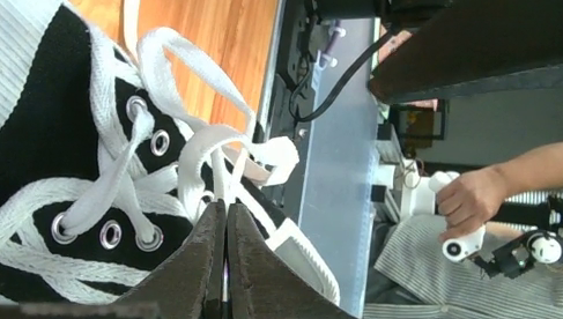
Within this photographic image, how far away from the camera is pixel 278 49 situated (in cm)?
40.8

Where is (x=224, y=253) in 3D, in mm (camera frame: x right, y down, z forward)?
(-12, 20, 108)

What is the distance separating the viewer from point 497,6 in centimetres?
15.4

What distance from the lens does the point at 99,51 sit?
13.8 cm

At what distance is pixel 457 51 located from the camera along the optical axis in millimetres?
154

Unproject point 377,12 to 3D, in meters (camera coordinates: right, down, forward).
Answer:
(0.080, -0.125, 0.431)

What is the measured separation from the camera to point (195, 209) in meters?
0.167

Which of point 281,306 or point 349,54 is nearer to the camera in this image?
point 281,306

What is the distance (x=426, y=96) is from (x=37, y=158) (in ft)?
0.376

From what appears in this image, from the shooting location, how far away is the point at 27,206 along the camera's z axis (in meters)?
0.121

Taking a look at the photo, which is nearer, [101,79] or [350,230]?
[101,79]

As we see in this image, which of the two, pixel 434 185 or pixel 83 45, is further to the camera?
pixel 434 185

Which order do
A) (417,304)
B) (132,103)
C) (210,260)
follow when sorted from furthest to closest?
(417,304)
(132,103)
(210,260)

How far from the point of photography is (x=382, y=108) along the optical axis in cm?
90.2

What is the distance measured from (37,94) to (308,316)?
91 millimetres

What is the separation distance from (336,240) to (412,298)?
444 millimetres

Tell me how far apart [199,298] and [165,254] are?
0.085m

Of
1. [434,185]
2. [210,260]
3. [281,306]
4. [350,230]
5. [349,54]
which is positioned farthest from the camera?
[434,185]

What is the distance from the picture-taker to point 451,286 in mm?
965

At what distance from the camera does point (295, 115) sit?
1.455 feet

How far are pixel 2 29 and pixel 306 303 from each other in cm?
9.2

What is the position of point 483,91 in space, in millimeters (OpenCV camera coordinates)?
(58, -19, 150)

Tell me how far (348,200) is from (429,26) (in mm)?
542
